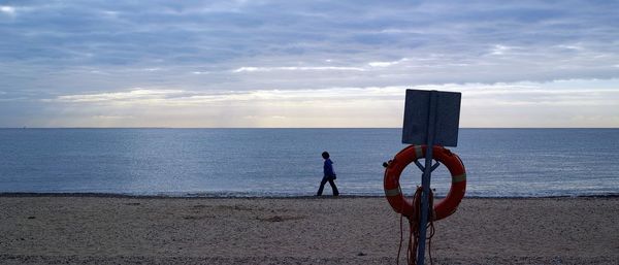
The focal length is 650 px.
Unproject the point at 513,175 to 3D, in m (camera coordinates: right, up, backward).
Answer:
(13.18, -2.80, -41.91)

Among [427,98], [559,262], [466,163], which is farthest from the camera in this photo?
[466,163]

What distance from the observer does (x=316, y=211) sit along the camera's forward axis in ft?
47.9

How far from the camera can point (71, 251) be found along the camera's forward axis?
9281 millimetres

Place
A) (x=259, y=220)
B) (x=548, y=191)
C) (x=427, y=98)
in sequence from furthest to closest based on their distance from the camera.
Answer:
(x=548, y=191), (x=259, y=220), (x=427, y=98)

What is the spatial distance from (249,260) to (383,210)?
662 centimetres

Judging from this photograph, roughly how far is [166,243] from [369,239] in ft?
10.5

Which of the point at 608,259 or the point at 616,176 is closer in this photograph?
the point at 608,259

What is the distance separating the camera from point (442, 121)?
5828 mm

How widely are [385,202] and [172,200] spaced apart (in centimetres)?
604

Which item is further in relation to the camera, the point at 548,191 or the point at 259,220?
the point at 548,191

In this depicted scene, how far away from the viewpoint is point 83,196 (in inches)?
808

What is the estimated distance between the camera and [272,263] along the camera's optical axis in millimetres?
8125

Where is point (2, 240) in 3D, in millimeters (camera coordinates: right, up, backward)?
(-4831, -1705, -10195)

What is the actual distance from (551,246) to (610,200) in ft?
30.3

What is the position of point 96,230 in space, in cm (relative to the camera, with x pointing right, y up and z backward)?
(-376, -173, -1144)

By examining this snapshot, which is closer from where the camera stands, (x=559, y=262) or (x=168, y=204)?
(x=559, y=262)

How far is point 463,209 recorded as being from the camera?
1481cm

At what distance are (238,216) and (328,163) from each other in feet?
20.6

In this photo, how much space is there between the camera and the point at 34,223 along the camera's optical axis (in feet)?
40.5

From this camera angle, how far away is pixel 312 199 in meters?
18.2

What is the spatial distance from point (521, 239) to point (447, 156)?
3.76 m

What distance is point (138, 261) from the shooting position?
328 inches
